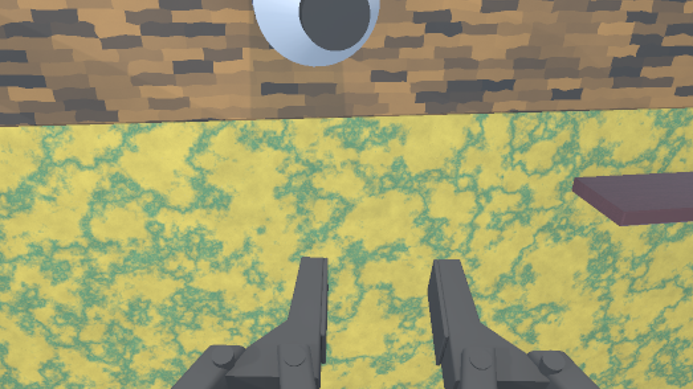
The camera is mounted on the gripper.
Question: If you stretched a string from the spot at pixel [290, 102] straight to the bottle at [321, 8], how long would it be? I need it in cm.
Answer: 21.4 cm

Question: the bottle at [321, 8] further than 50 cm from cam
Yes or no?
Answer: no

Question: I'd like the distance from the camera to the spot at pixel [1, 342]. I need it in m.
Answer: 1.523 m

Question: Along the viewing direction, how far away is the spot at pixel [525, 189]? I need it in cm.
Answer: 163.3 cm

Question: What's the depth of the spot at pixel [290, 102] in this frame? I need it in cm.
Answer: 43.8 cm

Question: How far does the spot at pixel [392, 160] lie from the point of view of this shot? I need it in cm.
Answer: 150.9 cm

